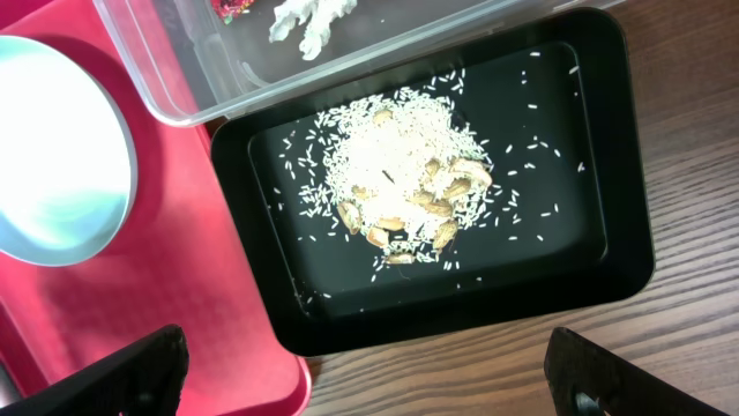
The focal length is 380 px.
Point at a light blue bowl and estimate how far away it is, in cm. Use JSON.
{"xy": [67, 155], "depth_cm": 31.3}
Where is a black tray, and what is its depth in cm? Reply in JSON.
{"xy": [524, 277], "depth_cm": 28.8}
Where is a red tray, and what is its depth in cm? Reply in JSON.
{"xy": [168, 276], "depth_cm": 33.1}
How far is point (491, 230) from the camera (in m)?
0.282
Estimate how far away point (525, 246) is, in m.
0.282
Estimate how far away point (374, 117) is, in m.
0.274
